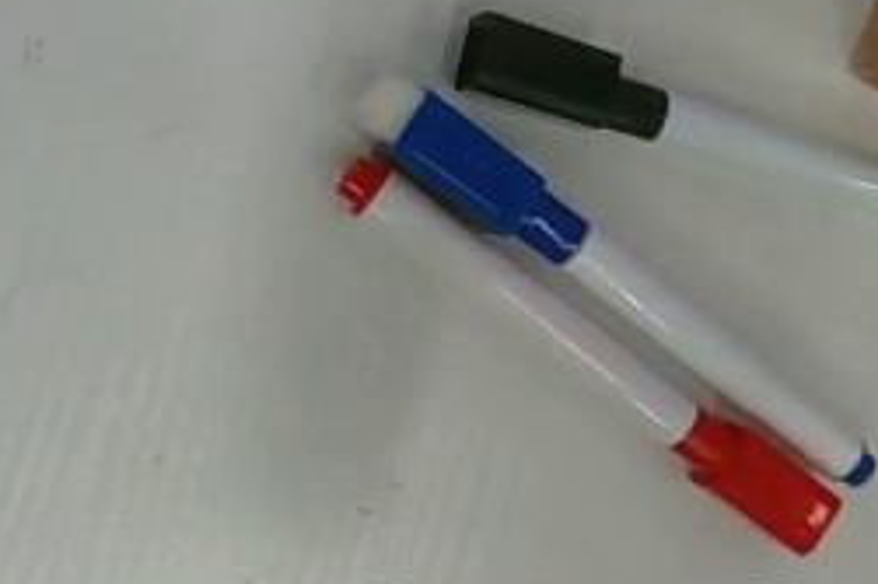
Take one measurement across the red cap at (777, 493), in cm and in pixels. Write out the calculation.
Actual size ~ 3.1 cm
Opposite edges: (691, 431), (827, 530)
Apparent size = sqrt((827 - 691)**2 + (530 - 431)**2) = 168 px
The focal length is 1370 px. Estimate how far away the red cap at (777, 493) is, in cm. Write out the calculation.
Depth = focal length * actual size / apparent size = 1370 * 3.1 / 168 = 25.3 cm
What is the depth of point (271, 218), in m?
0.212
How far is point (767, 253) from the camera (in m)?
0.243
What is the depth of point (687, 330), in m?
0.233
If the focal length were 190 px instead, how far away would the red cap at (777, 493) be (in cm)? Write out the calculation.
Depth = focal length * actual size / apparent size = 190 * 3.1 / 168 = 3.5 cm
